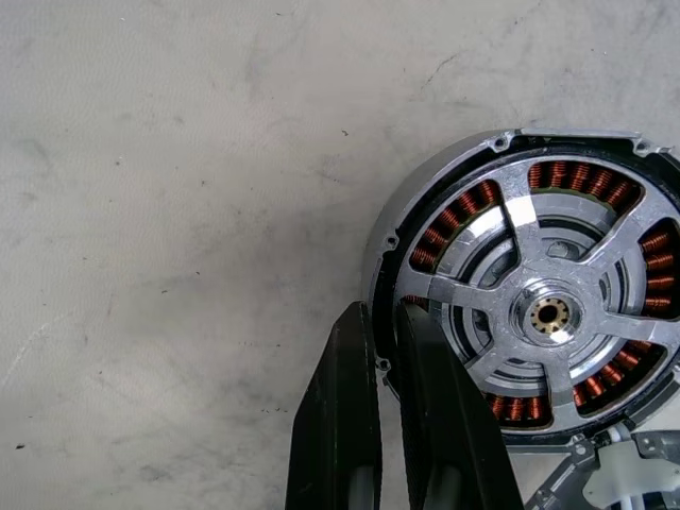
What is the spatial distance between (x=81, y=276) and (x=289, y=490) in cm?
8.0

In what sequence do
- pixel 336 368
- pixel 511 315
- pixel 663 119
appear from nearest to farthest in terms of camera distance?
pixel 336 368
pixel 511 315
pixel 663 119

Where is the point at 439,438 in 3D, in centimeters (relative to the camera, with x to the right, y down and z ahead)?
(1.6, 2.8, 6.3)

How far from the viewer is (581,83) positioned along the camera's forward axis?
12.7cm

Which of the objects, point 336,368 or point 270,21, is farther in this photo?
point 270,21

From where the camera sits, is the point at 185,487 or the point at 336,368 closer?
the point at 336,368

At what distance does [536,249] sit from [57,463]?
0.452 ft

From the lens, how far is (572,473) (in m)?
0.103

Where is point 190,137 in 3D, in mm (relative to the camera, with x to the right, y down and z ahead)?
(-37, -30, 106)

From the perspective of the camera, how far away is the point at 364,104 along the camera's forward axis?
0.374ft

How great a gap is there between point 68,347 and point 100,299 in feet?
0.052

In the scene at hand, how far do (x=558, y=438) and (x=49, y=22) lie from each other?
15.8 centimetres

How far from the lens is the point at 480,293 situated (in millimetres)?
100

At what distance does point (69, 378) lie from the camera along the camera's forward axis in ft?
0.365

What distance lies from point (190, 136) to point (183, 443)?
0.088 m

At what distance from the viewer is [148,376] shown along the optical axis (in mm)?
116

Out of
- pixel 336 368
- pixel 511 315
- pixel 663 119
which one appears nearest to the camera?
pixel 336 368

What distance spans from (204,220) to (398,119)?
60mm

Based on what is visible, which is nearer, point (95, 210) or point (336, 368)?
point (336, 368)

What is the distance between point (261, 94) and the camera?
0.108 meters

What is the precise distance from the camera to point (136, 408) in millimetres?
117

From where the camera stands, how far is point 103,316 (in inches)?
4.33

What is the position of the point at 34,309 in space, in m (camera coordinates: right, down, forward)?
(-0.077, 0.014, 0.106)
